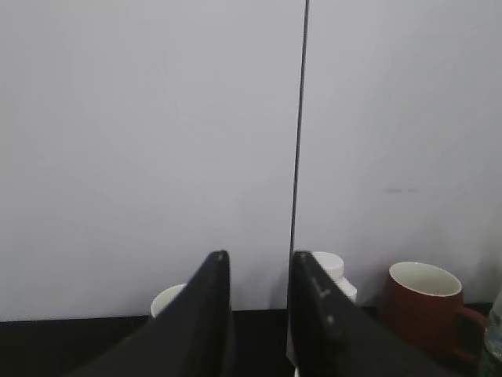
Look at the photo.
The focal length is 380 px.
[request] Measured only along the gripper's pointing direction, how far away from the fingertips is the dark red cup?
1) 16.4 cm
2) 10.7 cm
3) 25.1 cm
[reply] 3
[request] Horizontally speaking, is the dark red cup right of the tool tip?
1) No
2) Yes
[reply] 2
